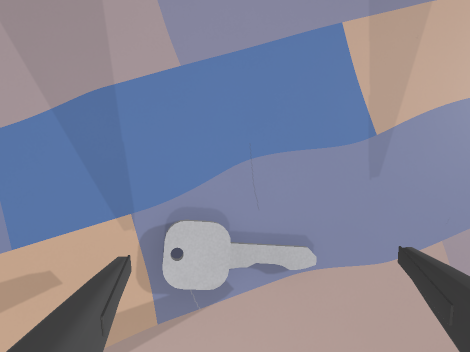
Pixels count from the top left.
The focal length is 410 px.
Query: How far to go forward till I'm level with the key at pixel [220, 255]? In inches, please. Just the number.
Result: 0.4
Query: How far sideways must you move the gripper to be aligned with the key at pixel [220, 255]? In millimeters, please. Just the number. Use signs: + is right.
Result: -12
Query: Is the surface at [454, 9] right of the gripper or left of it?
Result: right
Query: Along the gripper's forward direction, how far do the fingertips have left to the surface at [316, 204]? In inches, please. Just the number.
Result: 0.9
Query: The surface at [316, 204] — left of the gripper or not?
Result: No.
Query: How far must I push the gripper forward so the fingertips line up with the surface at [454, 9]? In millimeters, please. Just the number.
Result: 51
